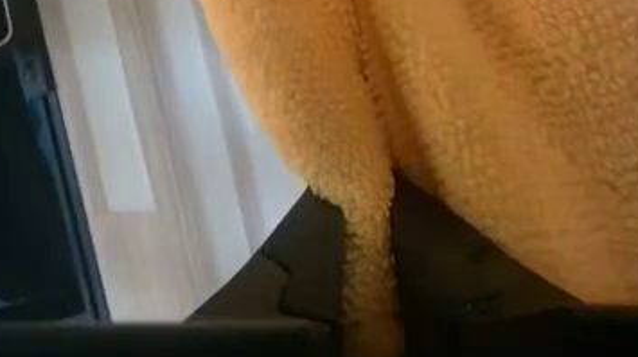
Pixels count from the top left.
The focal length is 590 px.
Q1. How far the fingers are from the orange cloth near (363, 243)?
A1. around 0.8 inches

